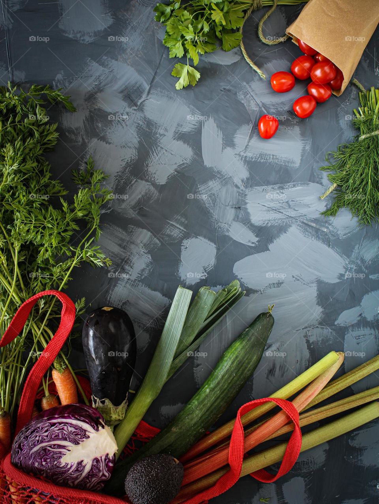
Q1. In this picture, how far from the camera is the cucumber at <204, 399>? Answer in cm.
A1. 69.2 centimetres.

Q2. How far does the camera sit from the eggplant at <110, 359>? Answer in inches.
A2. It's 25.7 inches away.

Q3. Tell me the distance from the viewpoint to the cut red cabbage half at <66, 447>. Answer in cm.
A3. Looks like 60.3 centimetres.

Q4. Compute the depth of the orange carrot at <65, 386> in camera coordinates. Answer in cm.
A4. Roughly 66.7 centimetres.

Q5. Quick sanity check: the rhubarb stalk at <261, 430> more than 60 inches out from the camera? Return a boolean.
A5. False

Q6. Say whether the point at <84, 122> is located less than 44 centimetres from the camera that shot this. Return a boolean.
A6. False

